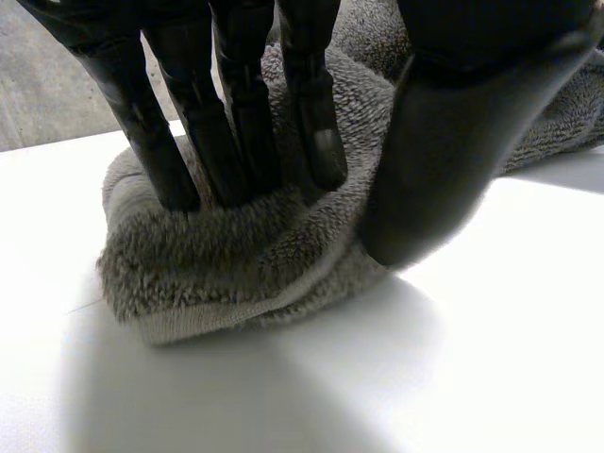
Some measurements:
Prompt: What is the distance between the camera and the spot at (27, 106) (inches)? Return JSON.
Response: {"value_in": 20.6}

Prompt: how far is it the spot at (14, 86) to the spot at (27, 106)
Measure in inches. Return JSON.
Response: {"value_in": 1.1}

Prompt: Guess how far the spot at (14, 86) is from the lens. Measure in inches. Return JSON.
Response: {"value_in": 20.1}

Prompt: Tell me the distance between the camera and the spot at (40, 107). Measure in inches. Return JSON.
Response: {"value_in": 21.0}

